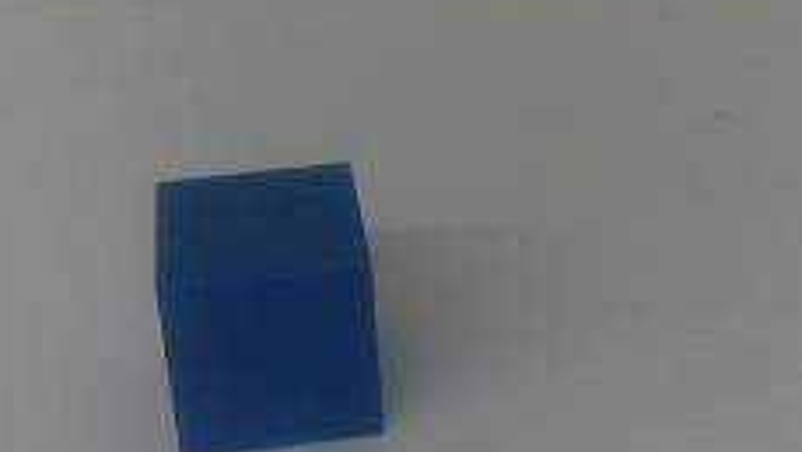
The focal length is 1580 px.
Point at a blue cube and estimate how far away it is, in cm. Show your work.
Position in the image: (267, 306)
Opposite edges: (253, 174), (282, 446)
Apparent span = √((282 − 253)² + (446 − 174)²) = 274 px
True span ≈ 6.7 cm
Depth = focal length × true span ÷ apparent span = 1580 × 6.7 ÷ 274 = 38.6 cm
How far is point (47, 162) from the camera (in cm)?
52.8
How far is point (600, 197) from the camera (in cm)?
48.7
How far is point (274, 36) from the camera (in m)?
0.61
